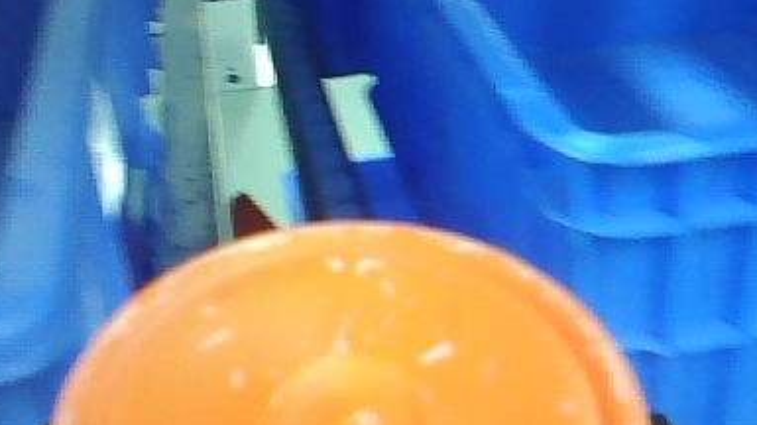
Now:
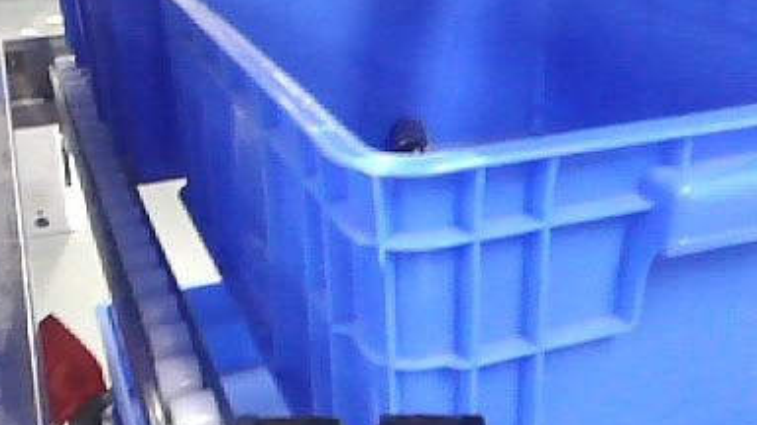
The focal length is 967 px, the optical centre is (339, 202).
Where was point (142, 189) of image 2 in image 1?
[330, 83]
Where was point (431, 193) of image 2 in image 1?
[640, 180]
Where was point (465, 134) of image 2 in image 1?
[670, 34]
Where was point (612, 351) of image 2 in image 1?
out of view
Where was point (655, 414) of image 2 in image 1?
out of view
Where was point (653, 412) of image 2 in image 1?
out of view
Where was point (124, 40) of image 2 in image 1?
out of view
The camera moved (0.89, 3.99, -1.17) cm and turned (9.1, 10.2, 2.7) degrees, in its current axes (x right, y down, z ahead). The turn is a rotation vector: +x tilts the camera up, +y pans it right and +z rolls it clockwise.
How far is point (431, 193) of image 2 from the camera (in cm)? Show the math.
Match in image 1: (640, 180)
Lens distortion: small
Without the rotation = (640, 180) rotated by (-9.1, -10.2, -2.7) degrees = (463, 323)
Disparity in y = 323 − 193 = 130 px
Pixels from centre = 323 − 202 = 121 px
Depth = (focal length × move down − pixels from centre × move ahead) / disparity = (967 × 3.99 − 121 × (-1.17)) / 130 = (3858.33 − (-141.57)) / 130 = 3999.9 / 130 = 30.8 cm
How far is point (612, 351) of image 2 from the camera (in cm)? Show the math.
Match in image 1: out of view, so can't triangulate
Depth by eye ≈ 35.9 cm
